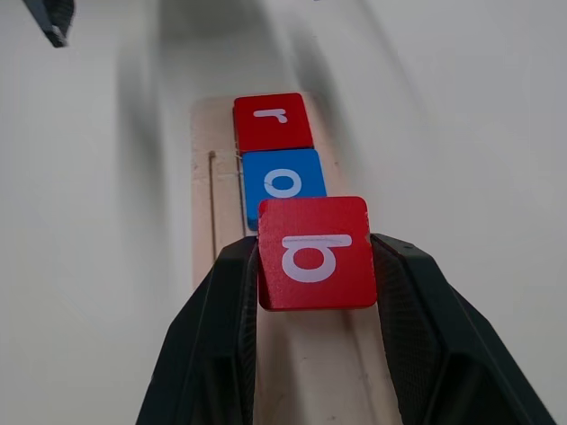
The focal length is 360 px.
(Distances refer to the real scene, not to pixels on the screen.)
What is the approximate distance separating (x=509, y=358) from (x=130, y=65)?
204mm

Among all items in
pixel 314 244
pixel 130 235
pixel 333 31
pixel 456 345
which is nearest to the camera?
pixel 456 345

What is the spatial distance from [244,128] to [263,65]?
69 mm

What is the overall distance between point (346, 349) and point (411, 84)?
136mm

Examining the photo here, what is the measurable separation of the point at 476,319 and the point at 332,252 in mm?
38

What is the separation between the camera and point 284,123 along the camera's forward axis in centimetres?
13.9

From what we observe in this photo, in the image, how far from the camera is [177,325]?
0.212 feet

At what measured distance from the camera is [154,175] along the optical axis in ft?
0.505

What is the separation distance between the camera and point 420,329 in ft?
0.216

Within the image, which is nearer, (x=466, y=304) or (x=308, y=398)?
(x=466, y=304)

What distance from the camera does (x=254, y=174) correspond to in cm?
12.6

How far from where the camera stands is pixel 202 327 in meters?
0.063

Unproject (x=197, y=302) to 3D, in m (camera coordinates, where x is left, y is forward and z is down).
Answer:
(0.017, 0.068, 0.017)

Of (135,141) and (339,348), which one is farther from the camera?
(135,141)

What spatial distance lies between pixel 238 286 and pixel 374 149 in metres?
0.107

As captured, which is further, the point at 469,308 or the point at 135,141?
the point at 135,141

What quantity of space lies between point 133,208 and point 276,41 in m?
0.121

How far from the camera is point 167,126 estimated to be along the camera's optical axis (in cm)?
16.8

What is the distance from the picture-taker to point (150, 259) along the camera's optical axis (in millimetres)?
137

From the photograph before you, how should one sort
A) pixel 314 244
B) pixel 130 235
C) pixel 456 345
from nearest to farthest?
pixel 456 345
pixel 314 244
pixel 130 235

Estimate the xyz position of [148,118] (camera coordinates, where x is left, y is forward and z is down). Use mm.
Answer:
(65, 170, -46)

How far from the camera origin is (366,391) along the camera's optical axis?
0.328ft

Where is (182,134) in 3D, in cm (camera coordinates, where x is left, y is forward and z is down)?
(4.7, 16.6, -3.7)
